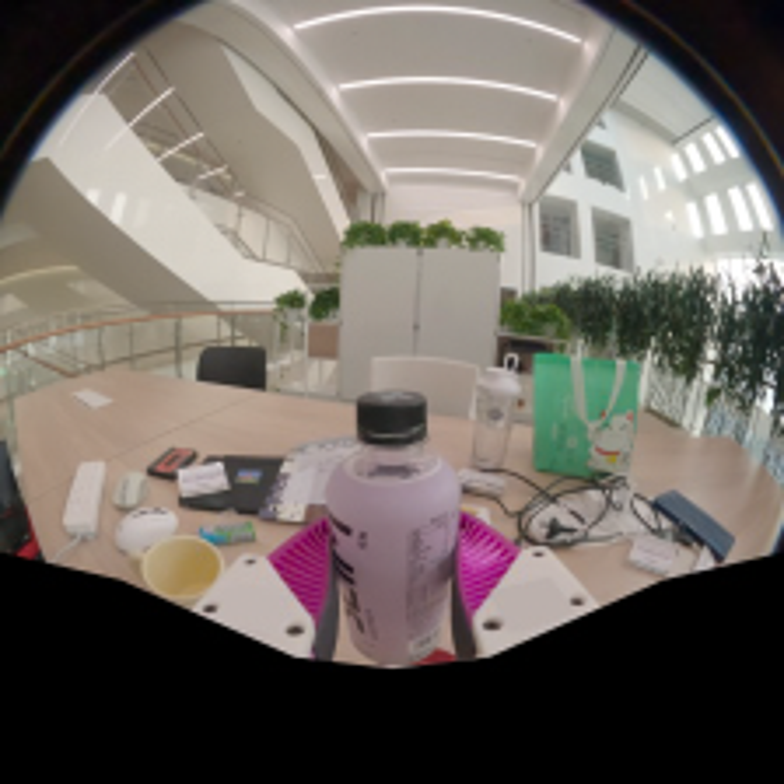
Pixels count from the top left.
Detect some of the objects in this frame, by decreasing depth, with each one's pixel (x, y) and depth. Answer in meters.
green potted plant: [323, 306]; 3.150 m
green potted plant: [292, 306]; 3.100 m
green potted plant: [533, 316]; 2.765 m
green potted plant: [362, 232]; 2.740 m
green potted plant: [407, 232]; 2.736 m
green potted plant: [439, 236]; 2.709 m
green potted plant: [491, 239]; 2.663 m
black chair: [222, 365]; 1.497 m
white chair: [446, 386]; 1.038 m
clear plastic bottle: [498, 390]; 0.546 m
white power strip: [474, 481]; 0.536 m
green gift bag: [586, 411]; 0.531 m
black notebook: [250, 481]; 0.489 m
yellow paper cup: [180, 568]; 0.221 m
clear plastic bottle: [393, 505]; 0.093 m

